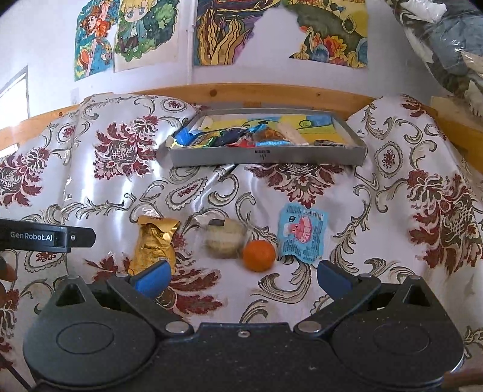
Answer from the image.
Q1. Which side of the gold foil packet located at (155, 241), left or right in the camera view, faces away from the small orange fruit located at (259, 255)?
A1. left

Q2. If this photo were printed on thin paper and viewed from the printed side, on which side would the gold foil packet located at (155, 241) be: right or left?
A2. left

